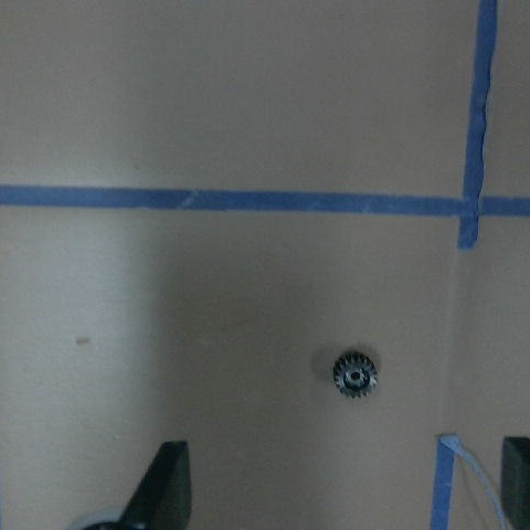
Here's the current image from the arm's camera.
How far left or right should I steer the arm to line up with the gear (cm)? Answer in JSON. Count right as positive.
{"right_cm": 1.3}
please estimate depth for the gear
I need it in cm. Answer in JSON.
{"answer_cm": 24.4}
